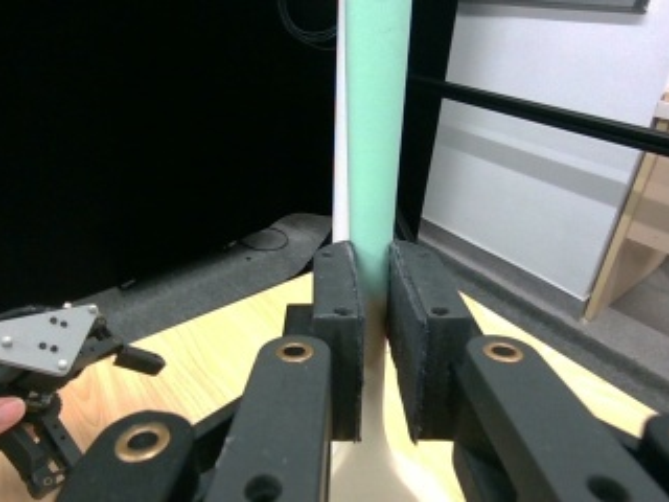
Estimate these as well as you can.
range to pixel column 153, row 247: 1.51 meters
the teal strip @ column 377, row 113 → pixel column 659, row 82 length: 1.38 meters
measured depth of pixel column 199, row 162: 1.47 meters
pixel column 36, row 162 range from camera: 1.18 meters
pixel column 153, row 247 to pixel column 283, row 122 dist: 0.62 meters
the teal strip @ column 377, row 113 depth from viewpoint: 0.08 meters
point-to-point distance pixel column 199, row 162–pixel column 433, row 473: 1.29 meters
distance pixel column 185, row 300 to pixel column 36, row 162: 0.60 meters
